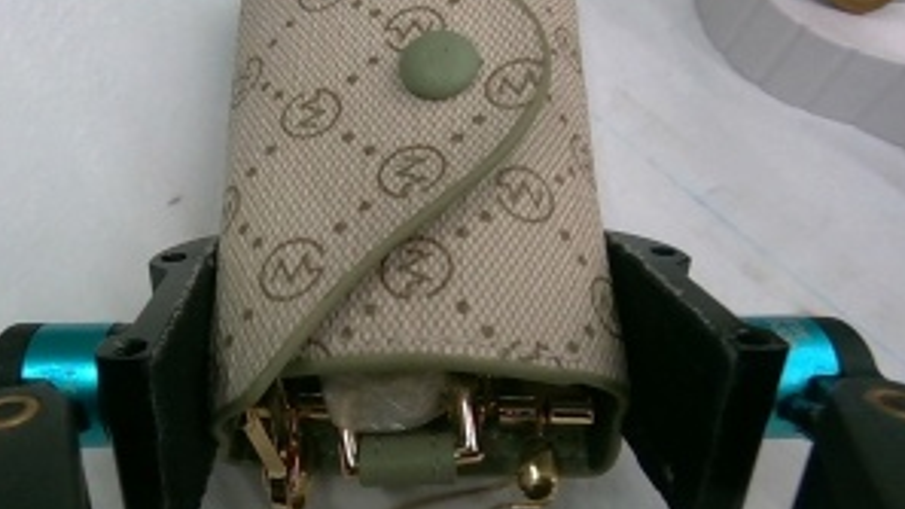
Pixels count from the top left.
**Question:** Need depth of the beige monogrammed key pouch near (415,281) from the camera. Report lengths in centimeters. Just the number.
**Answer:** 7.8

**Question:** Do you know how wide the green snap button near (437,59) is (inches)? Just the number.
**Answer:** 0.4

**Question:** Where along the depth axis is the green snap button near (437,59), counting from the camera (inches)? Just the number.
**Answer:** 3.3

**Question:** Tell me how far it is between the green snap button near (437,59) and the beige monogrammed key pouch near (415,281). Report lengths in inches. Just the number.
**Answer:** 1.2

